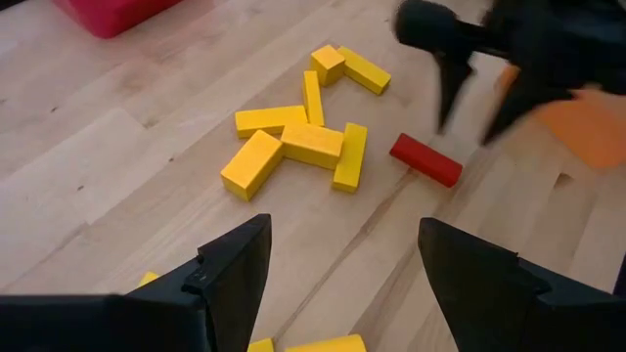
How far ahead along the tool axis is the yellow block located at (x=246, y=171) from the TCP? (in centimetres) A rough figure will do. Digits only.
18
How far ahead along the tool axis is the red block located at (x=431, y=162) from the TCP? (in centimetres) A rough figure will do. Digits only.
23
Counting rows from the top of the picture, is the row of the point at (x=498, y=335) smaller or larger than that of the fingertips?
Larger
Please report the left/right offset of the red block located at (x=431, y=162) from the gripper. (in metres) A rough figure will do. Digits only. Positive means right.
+0.11
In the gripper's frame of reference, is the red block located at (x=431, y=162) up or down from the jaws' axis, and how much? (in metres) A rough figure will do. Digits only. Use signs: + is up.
-0.04
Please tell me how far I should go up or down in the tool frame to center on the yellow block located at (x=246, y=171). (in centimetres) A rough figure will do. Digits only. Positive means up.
-4
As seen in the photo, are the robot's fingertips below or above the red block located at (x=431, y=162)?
Below
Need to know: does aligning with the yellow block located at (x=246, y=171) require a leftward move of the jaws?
Yes
